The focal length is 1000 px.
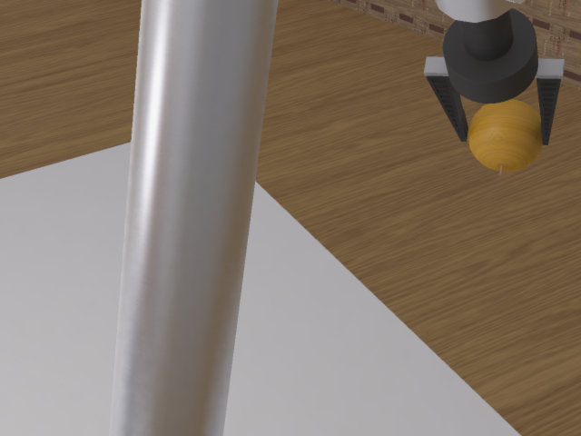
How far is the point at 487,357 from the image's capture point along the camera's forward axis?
2.410m

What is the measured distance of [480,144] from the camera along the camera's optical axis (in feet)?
3.194

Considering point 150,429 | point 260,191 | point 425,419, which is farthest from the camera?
point 260,191

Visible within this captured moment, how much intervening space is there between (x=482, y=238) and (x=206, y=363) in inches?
90.90

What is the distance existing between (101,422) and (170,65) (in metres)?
0.615

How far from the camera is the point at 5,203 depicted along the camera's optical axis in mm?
1388

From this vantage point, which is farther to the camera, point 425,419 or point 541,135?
point 425,419

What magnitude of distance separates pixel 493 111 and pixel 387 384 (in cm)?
31.8

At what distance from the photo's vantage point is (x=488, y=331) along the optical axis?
8.157 ft

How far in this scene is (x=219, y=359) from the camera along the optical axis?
591 mm

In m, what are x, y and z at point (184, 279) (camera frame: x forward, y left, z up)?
(0.557, 0.059, -0.034)

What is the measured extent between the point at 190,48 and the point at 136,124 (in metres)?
0.061

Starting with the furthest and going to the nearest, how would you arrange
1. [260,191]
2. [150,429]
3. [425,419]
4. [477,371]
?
[477,371] → [260,191] → [425,419] → [150,429]

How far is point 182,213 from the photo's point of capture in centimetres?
54.2

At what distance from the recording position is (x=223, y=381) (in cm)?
60.5

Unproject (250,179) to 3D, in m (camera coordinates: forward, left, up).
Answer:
(0.557, 0.023, 0.022)

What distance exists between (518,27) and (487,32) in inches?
2.31

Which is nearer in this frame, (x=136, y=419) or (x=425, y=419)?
(x=136, y=419)

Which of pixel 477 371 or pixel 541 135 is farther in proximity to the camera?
pixel 477 371

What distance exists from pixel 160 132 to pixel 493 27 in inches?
14.47

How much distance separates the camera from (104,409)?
3.462 ft

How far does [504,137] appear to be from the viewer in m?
0.958

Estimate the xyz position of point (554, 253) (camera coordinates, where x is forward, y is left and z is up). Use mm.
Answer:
(2751, -728, -99)
